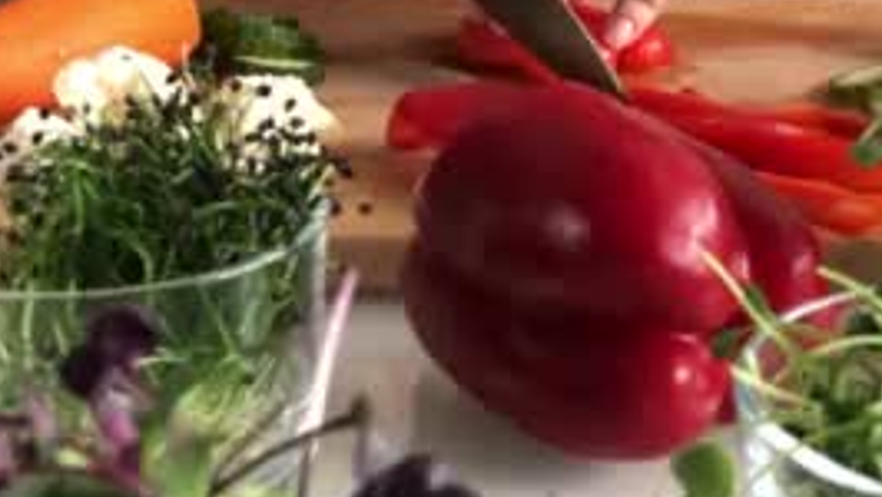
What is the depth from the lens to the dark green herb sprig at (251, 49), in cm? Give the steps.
Edges: (201, 37), (321, 57)
Real size parallel to the image plane ≈ 5.3 cm
Apparent size = √((321 − 201)² + (57 − 37)²) = 122 px
Focal length ≈ 2080 px
Distance from the camera = focal length × real size ÷ apparent size = 2080 × 5.3 ÷ 122 = 90.4 cm
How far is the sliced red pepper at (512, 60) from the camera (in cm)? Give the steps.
Edges: (455, 44), (674, 57)
Real size parallel to the image plane ≈ 9.8 cm
Apparent size = √((674 − 455)² + (57 − 44)²) = 219 px
Distance from the camera = focal length × real size ÷ apparent size = 2080 × 9.8 ÷ 219 = 93.1 cm
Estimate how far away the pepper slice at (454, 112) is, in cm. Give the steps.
Edges: (398, 153), (511, 82)
Real size parallel to the image plane ≈ 5.3 cm
Apparent size = √((511 − 398)² + (153 − 82)²) = 133 px
Distance from the camera = focal length × real size ÷ apparent size = 2080 × 5.3 ÷ 133 = 82.9 cm
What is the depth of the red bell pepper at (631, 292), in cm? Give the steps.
Edges: (422, 183), (732, 387)
Real size parallel to the image plane ≈ 11.0 cm
Apparent size = √((732 − 422)² + (387 − 183)²) = 371 px
Distance from the camera = focal length × real size ÷ apparent size = 2080 × 11.0 ÷ 371 = 61.7 cm
